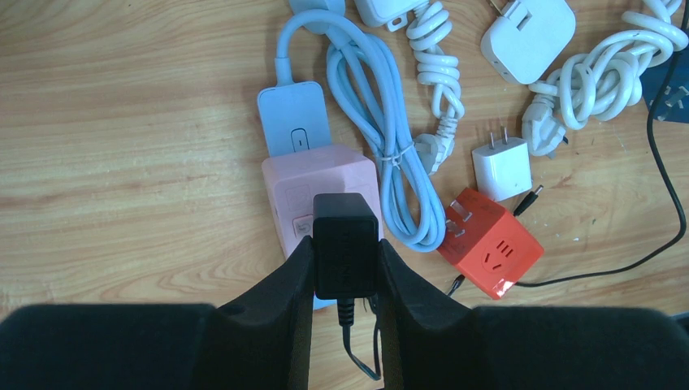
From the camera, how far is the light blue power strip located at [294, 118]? 235 mm
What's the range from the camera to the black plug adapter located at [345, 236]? 131 mm
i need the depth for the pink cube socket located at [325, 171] 189 mm
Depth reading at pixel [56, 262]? 255 mm
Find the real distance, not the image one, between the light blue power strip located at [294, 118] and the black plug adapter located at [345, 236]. 129 mm
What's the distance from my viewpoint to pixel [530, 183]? 296 mm
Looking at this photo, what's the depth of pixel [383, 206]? 275 mm
